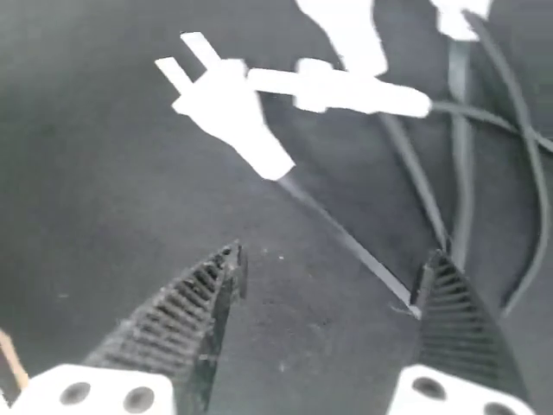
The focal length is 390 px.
- How far into the scene is point column 206, row 170, counting from the camera?
- 5.9 inches
- Of the two, point column 77, row 303 and point column 241, row 149, which one is farther back?
- point column 77, row 303
- Which is closest to the camera between point column 434, row 53 and point column 143, row 172?
- point column 434, row 53
- Can you measure point column 282, row 280 to point column 143, row 172?
- 2.9 inches
- In this picture, how far from the camera is point column 282, row 280?
- 6.7 inches
- What depth would a depth sensor at the camera report for point column 269, row 248?
- 6.4 inches
